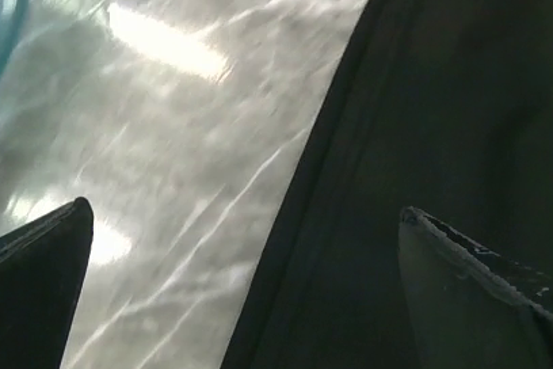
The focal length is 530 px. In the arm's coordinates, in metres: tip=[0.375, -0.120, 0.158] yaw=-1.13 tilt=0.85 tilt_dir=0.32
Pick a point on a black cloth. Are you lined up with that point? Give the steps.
Black cloth: at (515, 90)
Where the gripper would land, going straight down: (219, 174)
Gap right in the picture ~ 0.167 m
Gap up in the picture ~ 0.049 m
Picture right, in the arm's axes = (cos(yaw), sin(yaw)) = (cos(-1.13), sin(-1.13)) = (0.427, -0.904)
Picture up, in the arm's axes = (-sin(yaw), cos(yaw)) = (0.904, 0.427)
Move = gap right * picture right + gap up * picture up = 0.167 * (0.427, -0.904) + 0.049 * (0.904, 0.427) = (0.116, -0.130) m
Goal = tip + move = (0.375, -0.120) + (0.116, -0.130) = (0.491, -0.250) m
Length of the move = sqrt(0.116**2 + (-0.130)**2) = 0.174 m
Lined up (within 0.02 m)? 0.174 >= 0.02, so no
